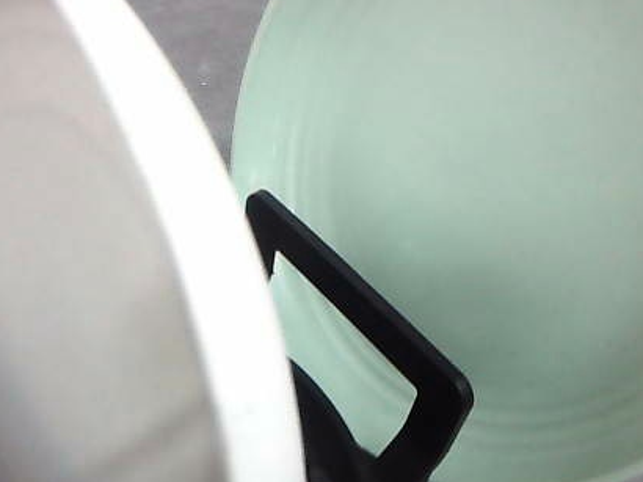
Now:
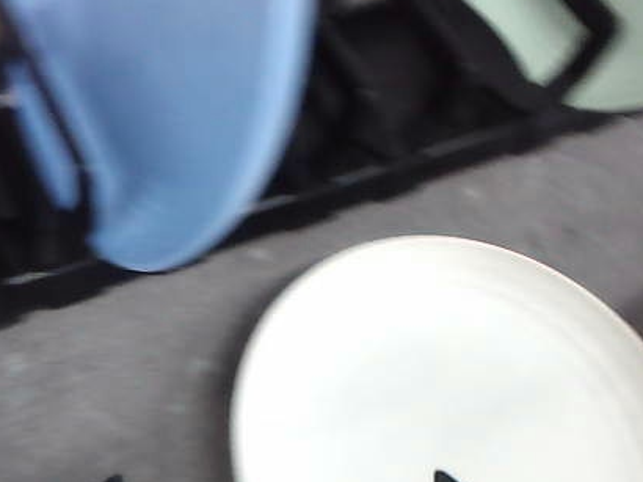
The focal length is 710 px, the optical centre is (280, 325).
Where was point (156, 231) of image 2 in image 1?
out of view
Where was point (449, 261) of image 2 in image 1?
out of view
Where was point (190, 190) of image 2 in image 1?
out of view
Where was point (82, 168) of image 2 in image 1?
out of view
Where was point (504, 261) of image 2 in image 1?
out of view
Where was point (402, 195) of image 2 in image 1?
out of view
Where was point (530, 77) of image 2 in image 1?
[351, 447]
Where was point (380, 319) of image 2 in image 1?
out of view
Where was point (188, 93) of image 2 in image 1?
out of view
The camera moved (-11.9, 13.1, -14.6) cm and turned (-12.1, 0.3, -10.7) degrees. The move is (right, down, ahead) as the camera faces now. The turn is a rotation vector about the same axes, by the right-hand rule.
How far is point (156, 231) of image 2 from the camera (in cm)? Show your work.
In image 1: out of view, so can't triangulate
Depth: about 29.1 cm
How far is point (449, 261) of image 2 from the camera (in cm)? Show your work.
In image 1: out of view, so can't triangulate
Depth: about 34.5 cm
